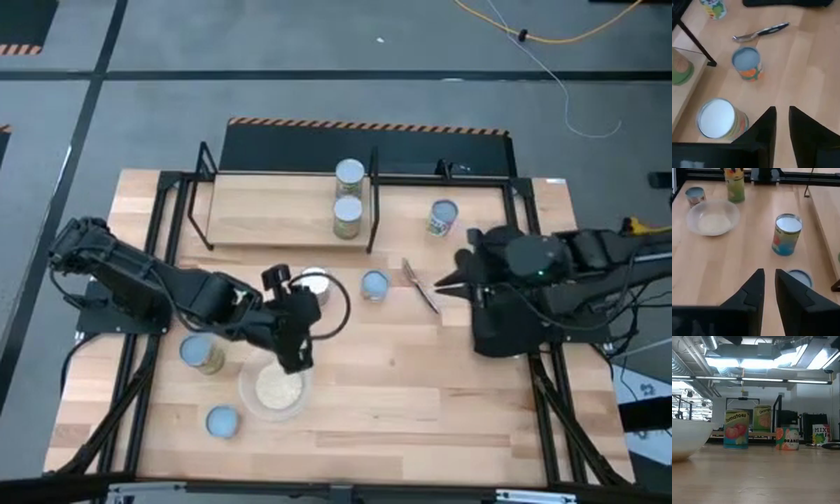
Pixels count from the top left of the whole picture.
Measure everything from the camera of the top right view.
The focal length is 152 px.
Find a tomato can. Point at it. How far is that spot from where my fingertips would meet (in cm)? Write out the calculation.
Where the fingertips would meet: at (781, 112), depth ≈ 11.0 cm
Tomato can: at (716, 118), depth ≈ 24.7 cm
Ahead = object depth − fingertip depth = 24.7 − 11.0 = 13.7 cm
Right of the fingertips ≈ -9.4 cm
Down from the fingertips ≈ 3.5 cm
Total distance = √(ahead² + right² + down²) = √(13.7² + (-9.4)² + 3.5²) = 17.0 cm
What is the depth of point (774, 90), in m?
0.35
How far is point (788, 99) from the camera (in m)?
0.34
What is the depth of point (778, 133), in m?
0.32
